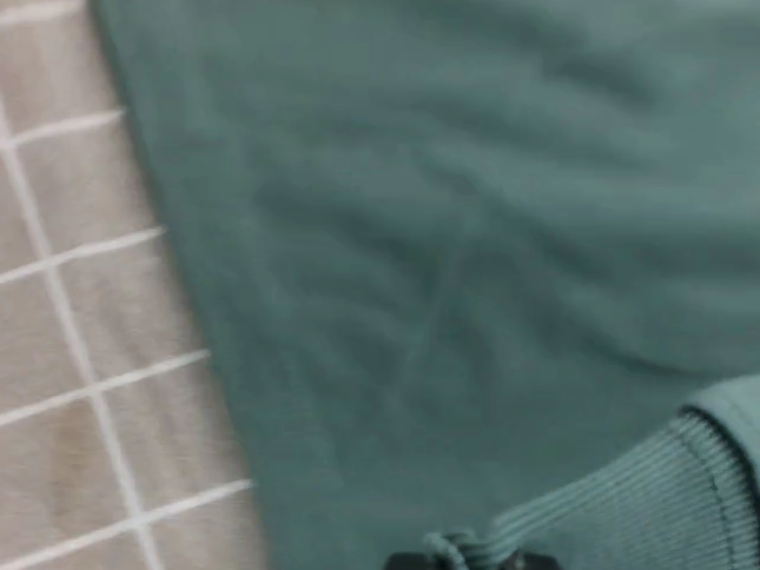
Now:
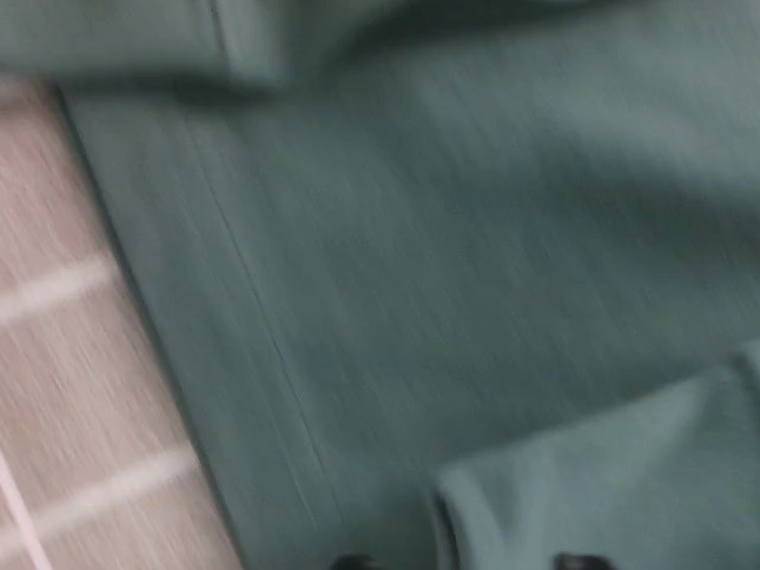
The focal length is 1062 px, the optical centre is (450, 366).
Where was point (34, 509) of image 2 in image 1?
[11, 127]
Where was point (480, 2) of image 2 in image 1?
out of view
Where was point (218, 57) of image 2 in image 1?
out of view
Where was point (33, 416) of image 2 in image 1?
[17, 69]
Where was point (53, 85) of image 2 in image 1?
out of view
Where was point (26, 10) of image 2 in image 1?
out of view
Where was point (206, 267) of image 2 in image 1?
out of view
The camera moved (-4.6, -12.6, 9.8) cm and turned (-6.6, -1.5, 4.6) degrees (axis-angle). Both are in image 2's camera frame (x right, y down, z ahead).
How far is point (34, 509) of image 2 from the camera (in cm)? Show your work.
Same point in image 1: (11, 127)
Lens distortion: small
Corrected for the turn = (11, 127) rotated by (6.6, 1.5, -4.6) degrees = (7, 34)
Parallax in y = 34 - 509 = -475 px
Pixels from centre = 34 - 366 = -332 px
Depth = (focal length * move down - pixels from centre * move ahead) / parallax = (1062 * (-12.6) - (-332) * 9.8) / (-475) = (-13381.2 - (-3253.6)) / (-475) = -10127.6 / (-475) = 21.3 cm
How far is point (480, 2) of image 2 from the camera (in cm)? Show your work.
Same point in image 1: out of view, so can't triangulate
Estimated depth ~ 21.8 cm
